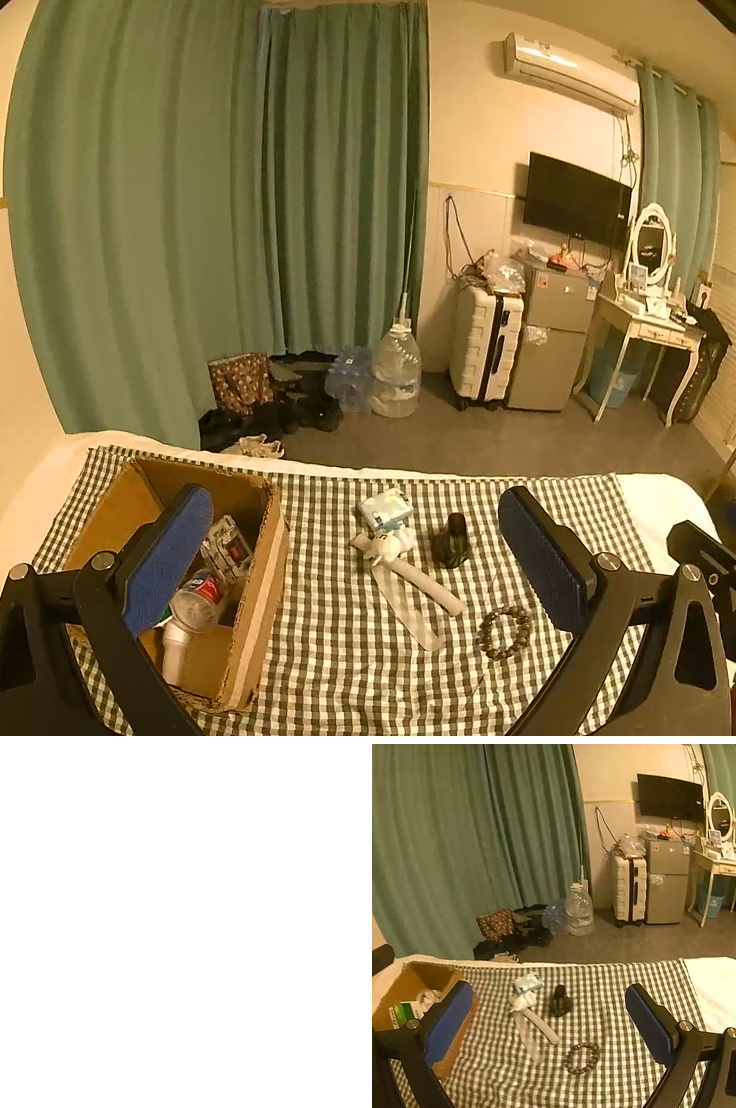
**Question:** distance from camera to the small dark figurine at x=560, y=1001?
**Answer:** 17.6 inches

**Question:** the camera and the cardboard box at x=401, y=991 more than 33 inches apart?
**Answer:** nope

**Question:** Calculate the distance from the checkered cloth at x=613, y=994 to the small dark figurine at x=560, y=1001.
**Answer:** 5.6 inches

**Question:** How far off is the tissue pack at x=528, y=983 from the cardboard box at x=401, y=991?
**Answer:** 15.6 inches

